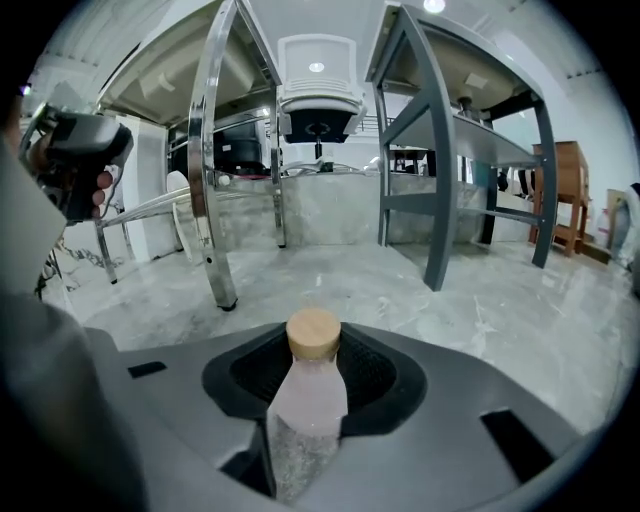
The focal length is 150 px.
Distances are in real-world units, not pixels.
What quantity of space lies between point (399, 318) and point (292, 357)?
205 millimetres

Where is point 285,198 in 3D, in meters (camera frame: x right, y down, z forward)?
(-0.134, -0.222, 0.609)

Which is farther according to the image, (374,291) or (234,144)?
(234,144)

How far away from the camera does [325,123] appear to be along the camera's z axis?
2.396ft

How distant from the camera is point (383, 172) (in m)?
0.523

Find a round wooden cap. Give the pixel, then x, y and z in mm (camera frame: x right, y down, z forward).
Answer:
[313, 333], at (-2, 50, 85)

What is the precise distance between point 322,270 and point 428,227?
0.565m

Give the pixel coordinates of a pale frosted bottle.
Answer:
[307, 400]

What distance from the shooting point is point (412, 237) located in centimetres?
63.0

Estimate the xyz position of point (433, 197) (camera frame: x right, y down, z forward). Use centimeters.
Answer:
(24.7, -11.4, 26.5)

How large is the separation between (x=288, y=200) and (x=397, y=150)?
8.207 feet

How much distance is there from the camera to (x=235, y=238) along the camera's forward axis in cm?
67.5

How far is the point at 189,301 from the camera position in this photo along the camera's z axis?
27.9 centimetres

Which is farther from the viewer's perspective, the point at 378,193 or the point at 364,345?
the point at 378,193

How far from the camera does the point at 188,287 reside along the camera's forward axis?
337 mm

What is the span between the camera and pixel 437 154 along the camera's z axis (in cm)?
22.4

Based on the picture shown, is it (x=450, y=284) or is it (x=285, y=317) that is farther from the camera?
(x=450, y=284)

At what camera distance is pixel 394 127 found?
0.369 meters

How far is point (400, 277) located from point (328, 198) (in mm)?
413
